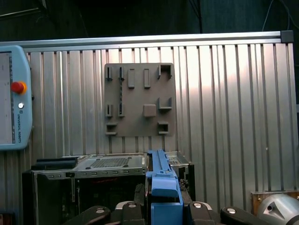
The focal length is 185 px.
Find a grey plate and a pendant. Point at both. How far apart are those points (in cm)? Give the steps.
Grey plate: at (140, 98), depth: about 54.6 cm
Pendant: at (14, 103), depth: about 51.1 cm
Offset in the image plane: about 35.2 cm
Depth offset = 54.6 - 51.1 = 3.5 cm
Total distance = sqrt(offset in the image plane^2 + depth offset^2) = sqrt(35.2^2 + 3.5^2) = 35.4 cm
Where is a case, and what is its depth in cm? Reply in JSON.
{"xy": [89, 164], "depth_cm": 42.9}
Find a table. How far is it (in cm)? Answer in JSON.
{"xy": [233, 94], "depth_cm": 56.1}
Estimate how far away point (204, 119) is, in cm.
55.8
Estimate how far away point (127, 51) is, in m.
0.559
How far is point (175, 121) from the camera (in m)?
0.553
